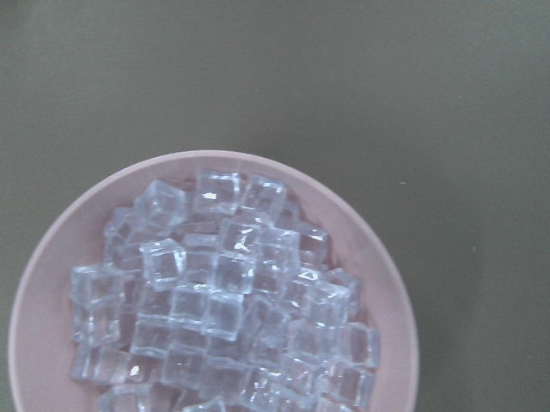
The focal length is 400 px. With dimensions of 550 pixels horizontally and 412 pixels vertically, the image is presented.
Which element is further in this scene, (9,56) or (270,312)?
(9,56)

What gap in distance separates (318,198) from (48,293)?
152mm

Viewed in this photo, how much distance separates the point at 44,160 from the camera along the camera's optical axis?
0.981ft

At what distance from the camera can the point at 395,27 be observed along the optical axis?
0.996 feet

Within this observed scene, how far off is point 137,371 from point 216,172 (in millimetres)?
130

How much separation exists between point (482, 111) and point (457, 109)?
19 mm

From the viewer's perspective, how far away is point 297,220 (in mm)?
234

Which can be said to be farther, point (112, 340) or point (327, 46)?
point (327, 46)

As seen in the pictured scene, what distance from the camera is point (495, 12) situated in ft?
1.00

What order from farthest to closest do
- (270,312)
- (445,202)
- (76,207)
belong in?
1. (445,202)
2. (270,312)
3. (76,207)

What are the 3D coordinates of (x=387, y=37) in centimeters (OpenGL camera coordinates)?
(8.5, 13.0, -30.3)

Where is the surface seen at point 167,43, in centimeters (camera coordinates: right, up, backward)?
(-8.2, 12.6, -30.4)

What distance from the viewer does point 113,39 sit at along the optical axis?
1.000 ft

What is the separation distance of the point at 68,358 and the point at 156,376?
51 millimetres

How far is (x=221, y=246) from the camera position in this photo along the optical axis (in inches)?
9.20

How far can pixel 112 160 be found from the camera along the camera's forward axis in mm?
299

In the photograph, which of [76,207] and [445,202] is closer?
[76,207]

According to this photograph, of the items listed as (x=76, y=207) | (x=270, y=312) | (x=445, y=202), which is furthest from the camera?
(x=445, y=202)

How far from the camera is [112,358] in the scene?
234 mm

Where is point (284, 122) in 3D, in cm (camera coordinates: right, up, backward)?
(0.7, 6.5, -30.0)

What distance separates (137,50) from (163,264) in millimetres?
174

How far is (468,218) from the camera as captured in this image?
0.29 m
